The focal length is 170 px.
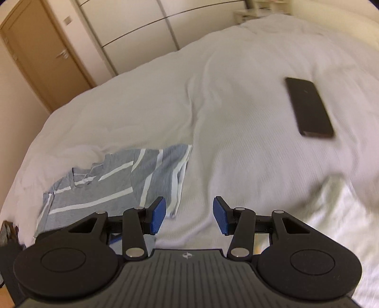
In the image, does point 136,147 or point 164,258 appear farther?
point 136,147

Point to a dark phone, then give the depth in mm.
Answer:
(309, 108), 236 mm

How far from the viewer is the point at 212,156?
29.9cm

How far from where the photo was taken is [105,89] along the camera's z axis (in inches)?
32.81

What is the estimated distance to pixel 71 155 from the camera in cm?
55.1

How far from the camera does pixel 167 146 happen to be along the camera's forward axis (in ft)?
1.248

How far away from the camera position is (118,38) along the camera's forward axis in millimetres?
1377

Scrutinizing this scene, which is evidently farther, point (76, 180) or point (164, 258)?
point (76, 180)

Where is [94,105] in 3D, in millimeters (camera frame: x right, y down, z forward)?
(-457, -274, 755)

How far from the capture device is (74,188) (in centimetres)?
46.4

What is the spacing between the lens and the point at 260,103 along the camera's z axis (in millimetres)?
279

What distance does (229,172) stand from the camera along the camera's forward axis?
0.886 feet

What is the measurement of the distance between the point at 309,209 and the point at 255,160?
0.363ft

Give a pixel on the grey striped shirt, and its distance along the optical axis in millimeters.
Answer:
(118, 180), 386 millimeters

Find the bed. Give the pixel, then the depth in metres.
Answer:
[237,118], 0.297 metres

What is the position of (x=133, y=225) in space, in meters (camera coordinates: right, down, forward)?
(-0.024, 0.030, 0.075)

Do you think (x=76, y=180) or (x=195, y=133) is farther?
(x=76, y=180)

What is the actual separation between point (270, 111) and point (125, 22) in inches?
70.81

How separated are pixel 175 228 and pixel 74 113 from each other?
887mm

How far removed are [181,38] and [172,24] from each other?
186 mm
